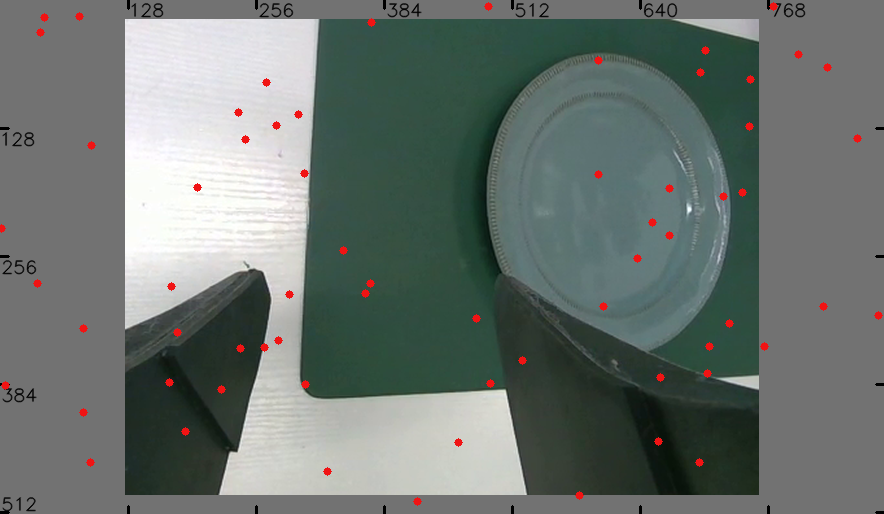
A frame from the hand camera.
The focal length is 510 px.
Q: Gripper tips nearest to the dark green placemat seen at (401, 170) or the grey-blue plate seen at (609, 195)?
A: dark green placemat
